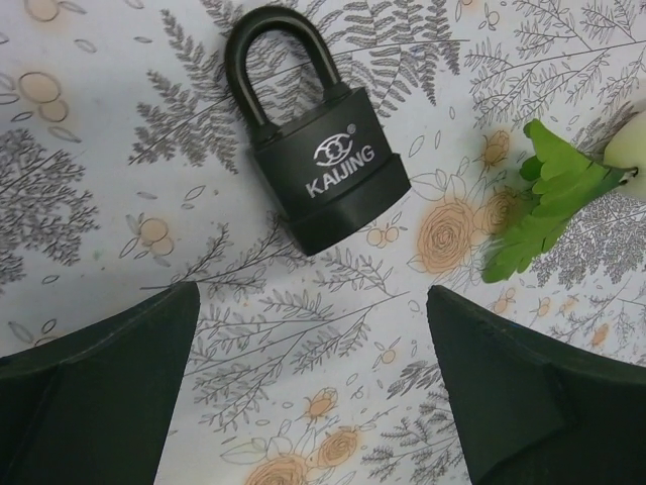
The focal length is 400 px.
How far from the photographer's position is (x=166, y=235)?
16.0cm

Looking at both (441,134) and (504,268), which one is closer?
(441,134)

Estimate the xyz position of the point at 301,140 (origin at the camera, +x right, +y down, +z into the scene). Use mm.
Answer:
(-5, -38, 145)

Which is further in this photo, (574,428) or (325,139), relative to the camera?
(325,139)

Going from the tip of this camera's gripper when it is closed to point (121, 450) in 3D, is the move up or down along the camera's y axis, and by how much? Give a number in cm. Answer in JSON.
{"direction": "down", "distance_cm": 3.1}

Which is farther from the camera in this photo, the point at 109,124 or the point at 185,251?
the point at 185,251

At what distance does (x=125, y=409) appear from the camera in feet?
0.313

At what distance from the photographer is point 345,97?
15.0 centimetres

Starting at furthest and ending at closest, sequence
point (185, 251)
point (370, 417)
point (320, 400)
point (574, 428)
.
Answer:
point (370, 417)
point (320, 400)
point (185, 251)
point (574, 428)

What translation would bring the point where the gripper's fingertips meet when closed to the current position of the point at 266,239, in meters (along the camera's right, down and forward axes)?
(-0.020, -0.021, 0.029)

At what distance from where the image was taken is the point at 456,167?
0.211 metres

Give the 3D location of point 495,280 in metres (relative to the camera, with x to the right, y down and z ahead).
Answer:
(0.114, 0.022, 0.251)

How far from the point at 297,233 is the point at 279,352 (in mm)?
73

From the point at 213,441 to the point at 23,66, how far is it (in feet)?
0.584

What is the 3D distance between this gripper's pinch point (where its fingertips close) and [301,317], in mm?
53

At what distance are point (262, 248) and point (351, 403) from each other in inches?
4.53

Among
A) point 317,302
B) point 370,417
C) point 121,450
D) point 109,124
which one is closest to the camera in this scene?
point 121,450

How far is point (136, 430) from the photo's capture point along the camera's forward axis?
0.334ft

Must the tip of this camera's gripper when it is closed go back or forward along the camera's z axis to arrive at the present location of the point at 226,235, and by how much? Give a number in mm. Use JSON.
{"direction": "forward", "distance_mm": 21}

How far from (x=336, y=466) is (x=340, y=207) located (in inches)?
6.90

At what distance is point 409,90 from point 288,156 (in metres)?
0.079

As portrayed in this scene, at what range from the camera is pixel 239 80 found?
14.1cm

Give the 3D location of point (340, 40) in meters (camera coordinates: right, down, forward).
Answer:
(0.011, -0.086, 0.165)

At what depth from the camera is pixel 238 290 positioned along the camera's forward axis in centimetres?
18.0

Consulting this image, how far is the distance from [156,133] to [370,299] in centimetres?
13.2

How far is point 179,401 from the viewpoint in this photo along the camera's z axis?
0.185 metres

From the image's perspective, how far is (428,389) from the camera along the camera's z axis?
0.258 meters
